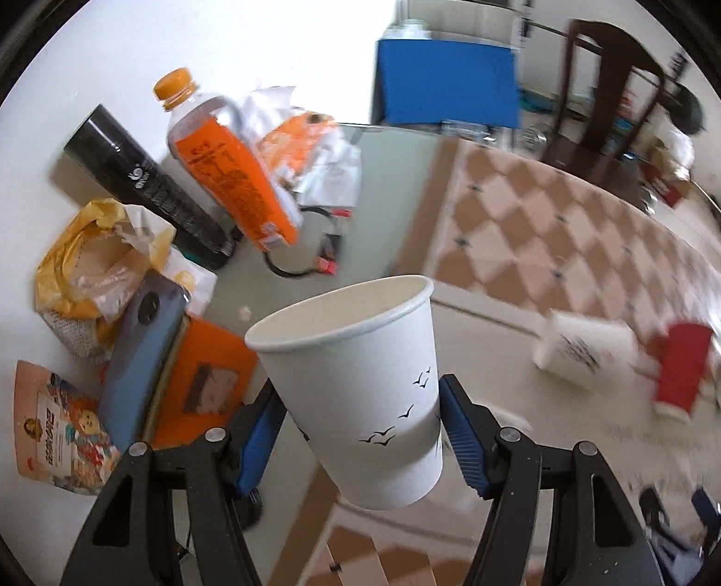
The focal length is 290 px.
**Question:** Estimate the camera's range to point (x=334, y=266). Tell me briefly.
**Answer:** The depth is 13 in.

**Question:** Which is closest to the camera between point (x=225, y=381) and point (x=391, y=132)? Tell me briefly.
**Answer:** Point (x=225, y=381) is nearer the lens.

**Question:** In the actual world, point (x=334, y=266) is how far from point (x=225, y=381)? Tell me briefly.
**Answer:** I'd say 7 in.

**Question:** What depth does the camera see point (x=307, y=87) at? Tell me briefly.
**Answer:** The camera is 18 in from point (x=307, y=87).

